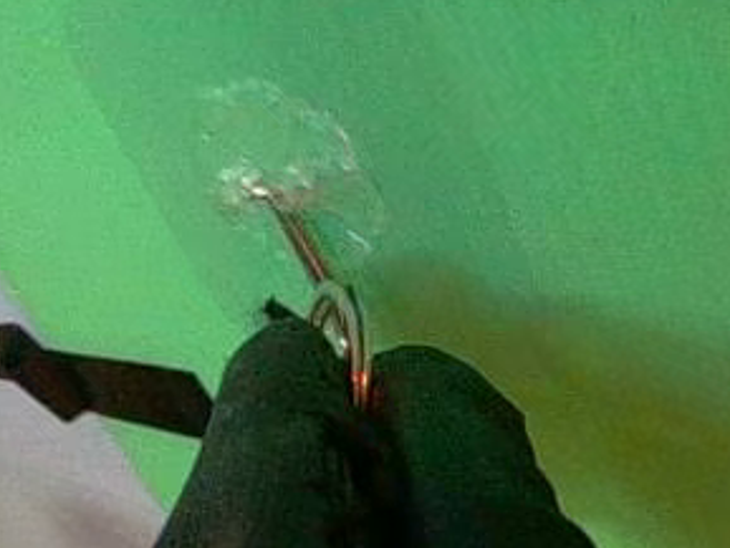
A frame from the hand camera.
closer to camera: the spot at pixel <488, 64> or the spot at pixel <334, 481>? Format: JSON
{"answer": "spot at pixel <334, 481>"}
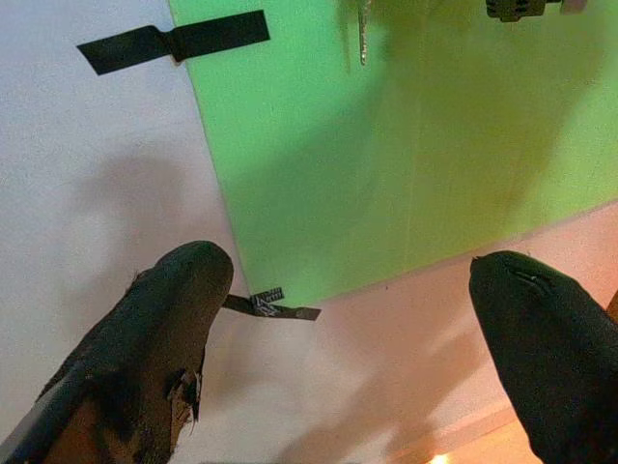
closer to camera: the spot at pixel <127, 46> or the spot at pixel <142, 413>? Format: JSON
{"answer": "spot at pixel <142, 413>"}
